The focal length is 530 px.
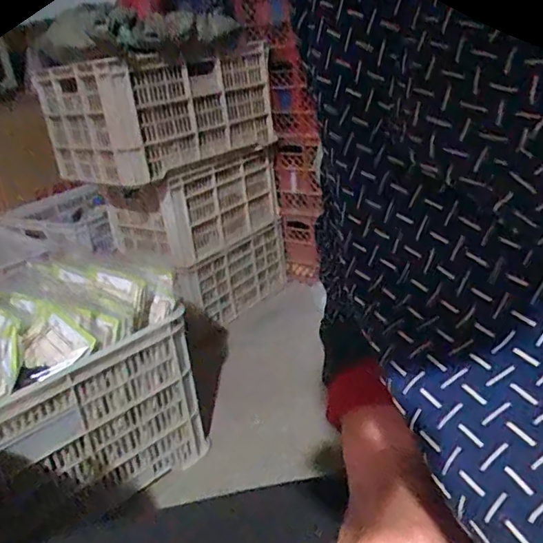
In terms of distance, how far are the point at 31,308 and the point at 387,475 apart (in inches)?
29.92

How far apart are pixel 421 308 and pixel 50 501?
811 millimetres

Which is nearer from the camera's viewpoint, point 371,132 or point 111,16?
point 371,132

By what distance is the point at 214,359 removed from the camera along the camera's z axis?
4.697 ft

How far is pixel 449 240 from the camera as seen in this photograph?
0.20 meters

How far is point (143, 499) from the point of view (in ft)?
3.11

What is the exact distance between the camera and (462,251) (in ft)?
0.65

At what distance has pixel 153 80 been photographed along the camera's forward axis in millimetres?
1174

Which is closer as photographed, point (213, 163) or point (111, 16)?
point (111, 16)

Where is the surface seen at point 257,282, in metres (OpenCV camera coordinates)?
(-0.042, 0.034, 1.574)

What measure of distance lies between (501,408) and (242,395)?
105.6cm

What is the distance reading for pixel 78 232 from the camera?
1.53m

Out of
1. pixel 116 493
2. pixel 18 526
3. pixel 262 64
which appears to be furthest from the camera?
pixel 262 64

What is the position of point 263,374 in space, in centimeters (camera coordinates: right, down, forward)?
(-1.9, 24.2, 125.1)

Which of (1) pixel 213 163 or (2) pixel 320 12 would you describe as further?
(1) pixel 213 163

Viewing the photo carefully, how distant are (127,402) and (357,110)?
2.533ft

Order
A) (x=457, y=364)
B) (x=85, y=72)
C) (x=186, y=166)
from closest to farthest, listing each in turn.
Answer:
(x=457, y=364)
(x=85, y=72)
(x=186, y=166)

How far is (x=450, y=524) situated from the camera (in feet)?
0.90

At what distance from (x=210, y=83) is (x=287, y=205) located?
0.44 m

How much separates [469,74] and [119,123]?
1076 mm

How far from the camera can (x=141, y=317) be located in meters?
0.89

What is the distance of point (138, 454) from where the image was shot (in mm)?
932

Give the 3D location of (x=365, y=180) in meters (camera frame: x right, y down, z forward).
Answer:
(0.041, -0.040, 0.232)
